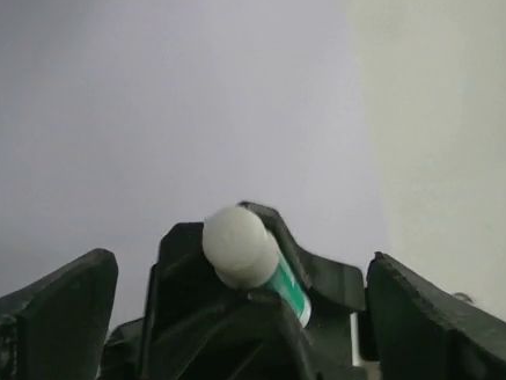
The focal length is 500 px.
Would you say the white glue stick is less than 4 centimeters from the gripper's fingertips?

yes

